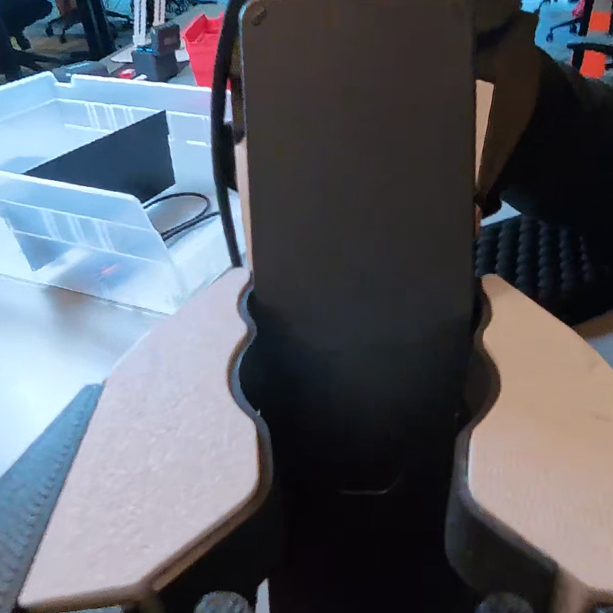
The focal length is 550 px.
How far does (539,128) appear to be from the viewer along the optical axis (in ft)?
1.04

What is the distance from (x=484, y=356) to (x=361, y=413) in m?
0.03

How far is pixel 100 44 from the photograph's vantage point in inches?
160.58

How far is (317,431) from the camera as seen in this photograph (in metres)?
0.12

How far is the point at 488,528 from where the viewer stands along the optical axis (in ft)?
0.22

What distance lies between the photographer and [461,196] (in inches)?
4.20

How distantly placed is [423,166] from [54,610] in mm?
91

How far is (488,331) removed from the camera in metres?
0.10

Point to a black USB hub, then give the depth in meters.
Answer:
(357, 159), 0.109 meters

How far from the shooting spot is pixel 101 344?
39.9cm

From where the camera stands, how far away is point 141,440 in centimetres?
8.4

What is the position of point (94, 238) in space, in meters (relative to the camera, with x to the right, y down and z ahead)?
(-0.141, -0.045, 0.397)

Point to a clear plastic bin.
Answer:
[11, 173]

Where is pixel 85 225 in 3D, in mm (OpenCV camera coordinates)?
(-144, -53, 389)
